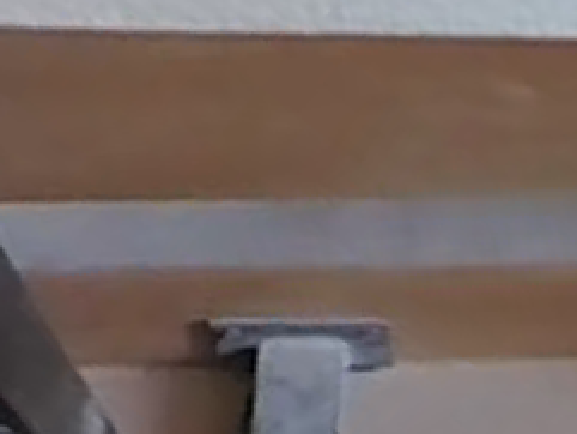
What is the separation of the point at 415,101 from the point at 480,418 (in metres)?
0.24

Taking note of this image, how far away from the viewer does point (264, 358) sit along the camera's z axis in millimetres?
886

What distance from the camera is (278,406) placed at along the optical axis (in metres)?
0.86

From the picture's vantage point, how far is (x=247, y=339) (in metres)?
0.89

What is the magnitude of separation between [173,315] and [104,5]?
30.37 inches

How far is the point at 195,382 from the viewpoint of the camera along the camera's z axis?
91.7 cm

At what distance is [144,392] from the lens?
0.91m

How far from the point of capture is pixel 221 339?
35.10 inches

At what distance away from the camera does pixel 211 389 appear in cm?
91.2

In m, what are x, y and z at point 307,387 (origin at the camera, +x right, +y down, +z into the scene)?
(0.011, 0.091, 0.874)

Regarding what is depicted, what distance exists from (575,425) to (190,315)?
0.716 feet

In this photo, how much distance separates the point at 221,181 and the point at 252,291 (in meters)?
0.10

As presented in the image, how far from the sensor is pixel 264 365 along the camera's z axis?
880mm

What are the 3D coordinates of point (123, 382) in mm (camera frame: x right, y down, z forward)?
(-91, 92, 917)

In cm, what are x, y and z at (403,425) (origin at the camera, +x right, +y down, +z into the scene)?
(6.4, 11.5, 89.4)

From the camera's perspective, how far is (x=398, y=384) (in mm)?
901
